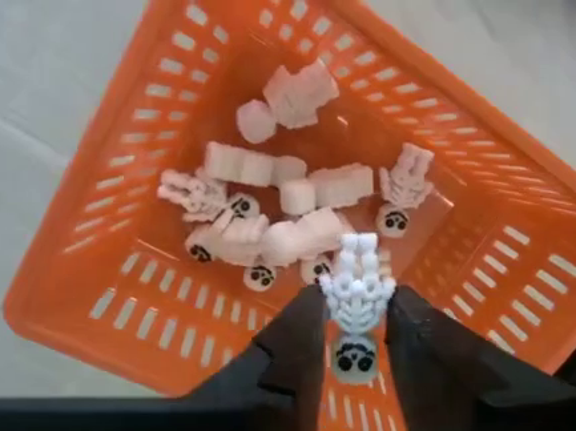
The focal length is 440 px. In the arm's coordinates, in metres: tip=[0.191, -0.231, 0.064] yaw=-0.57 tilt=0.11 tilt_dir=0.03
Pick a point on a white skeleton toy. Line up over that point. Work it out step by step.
White skeleton toy: at (354, 299)
Where the gripper would land: (365, 312)
Gap right in the picture ≈ -0.004 m
Gap up in the picture ≈ 0.006 m
Picture right, in the arm's axes = (cos(yaw), sin(yaw)) = (cos(-0.57), sin(-0.57)) = (0.842, -0.540)
Picture up, in the arm's axes = (-sin(yaw), cos(yaw)) = (0.540, 0.842)
Move = gap right * picture right + gap up * picture up = -0.004 * (0.842, -0.540) + 0.006 * (0.540, 0.842) = (0.000, 0.007) m
Target = tip + move = (0.191, -0.231) + (0.000, 0.007) = (0.191, -0.224) m
Distance to move = sqrt(0.000^2 + 0.007^2) = 0.007 m
Lined up already (within 0.02 m)? 0.007 < 0.02, so yes
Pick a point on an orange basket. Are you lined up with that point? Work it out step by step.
Orange basket: at (526, 272)
Where the gripper would land: (365, 312)
Gap right in the picture ≈ 0.069 m
Gap up in the picture ≈ -0.009 m, ignoring height (the point only appears above the landing spot because of the viewpoint)
Picture right, in the arm's axes = (cos(yaw), sin(yaw)) = (cos(-0.57), sin(-0.57)) = (0.842, -0.540)
Picture up, in the arm's axes = (-sin(yaw), cos(yaw)) = (0.540, 0.842)
Move = gap right * picture right + gap up * picture up = 0.069 * (0.842, -0.540) + (-0.009) * (0.540, 0.842) = (0.053, -0.045) m
Target = tip + move = (0.191, -0.231) + (0.053, -0.045) = (0.244, -0.276) m
Distance to move = sqrt(0.053^2 + (-0.045)^2) = 0.070 m
Lined up (within 0.02 m)? 0.070 >= 0.02, so no
